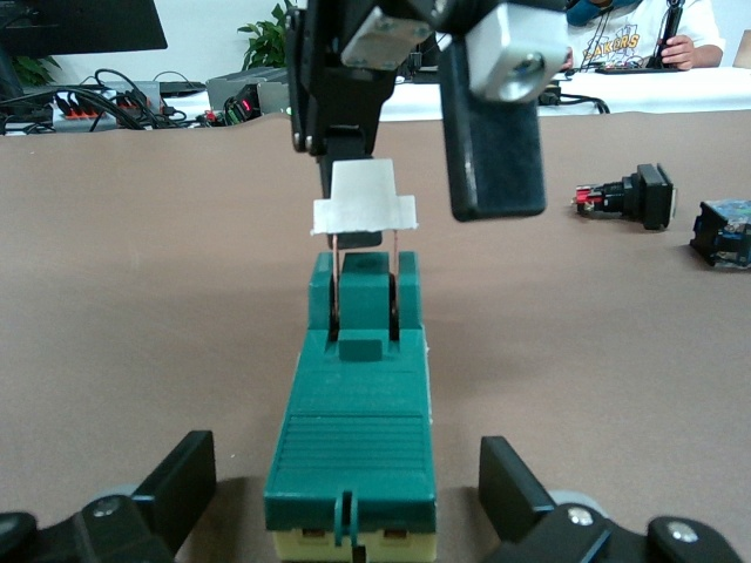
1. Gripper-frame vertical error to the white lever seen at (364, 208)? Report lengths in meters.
0.091 meters up
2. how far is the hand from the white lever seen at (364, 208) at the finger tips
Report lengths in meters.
0.093 meters
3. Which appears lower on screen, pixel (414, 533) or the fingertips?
pixel (414, 533)
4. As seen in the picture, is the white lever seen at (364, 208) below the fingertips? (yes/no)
no
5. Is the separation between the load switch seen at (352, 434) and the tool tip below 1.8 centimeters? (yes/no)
no
